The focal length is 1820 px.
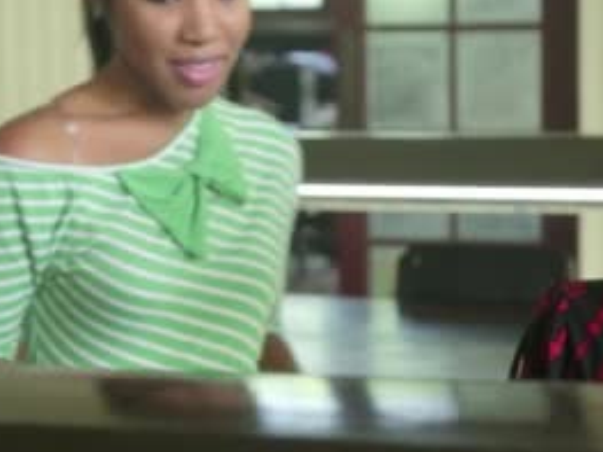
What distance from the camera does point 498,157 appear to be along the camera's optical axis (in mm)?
1614

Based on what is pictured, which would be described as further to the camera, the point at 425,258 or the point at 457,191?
the point at 425,258

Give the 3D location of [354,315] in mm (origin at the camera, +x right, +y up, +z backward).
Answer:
(65, -109, -2226)

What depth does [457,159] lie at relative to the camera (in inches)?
64.8

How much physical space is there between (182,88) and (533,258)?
1352mm

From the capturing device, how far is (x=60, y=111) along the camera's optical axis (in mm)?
1100

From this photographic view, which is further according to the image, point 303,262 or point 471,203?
point 303,262

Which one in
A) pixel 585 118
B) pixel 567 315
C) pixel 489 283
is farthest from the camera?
pixel 585 118

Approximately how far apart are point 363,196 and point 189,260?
1.81ft

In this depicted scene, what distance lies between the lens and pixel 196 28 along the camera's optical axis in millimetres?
1098

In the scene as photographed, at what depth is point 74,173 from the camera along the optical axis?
1074 millimetres

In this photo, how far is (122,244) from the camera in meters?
1.08

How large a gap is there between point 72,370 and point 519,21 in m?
4.65

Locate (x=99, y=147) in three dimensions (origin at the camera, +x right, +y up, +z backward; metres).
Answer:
(-0.12, 0.05, -1.10)

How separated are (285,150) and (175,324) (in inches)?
6.1

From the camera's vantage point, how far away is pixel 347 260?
5.32 metres

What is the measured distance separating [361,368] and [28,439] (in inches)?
58.6

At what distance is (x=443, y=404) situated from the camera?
0.34 metres

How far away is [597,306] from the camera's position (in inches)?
40.4

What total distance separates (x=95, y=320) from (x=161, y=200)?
0.27ft

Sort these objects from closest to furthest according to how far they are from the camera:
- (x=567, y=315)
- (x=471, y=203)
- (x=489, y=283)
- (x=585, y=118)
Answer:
(x=567, y=315), (x=471, y=203), (x=489, y=283), (x=585, y=118)

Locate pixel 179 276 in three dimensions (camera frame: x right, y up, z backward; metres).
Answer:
(-0.07, -0.03, -1.09)

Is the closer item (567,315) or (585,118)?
(567,315)
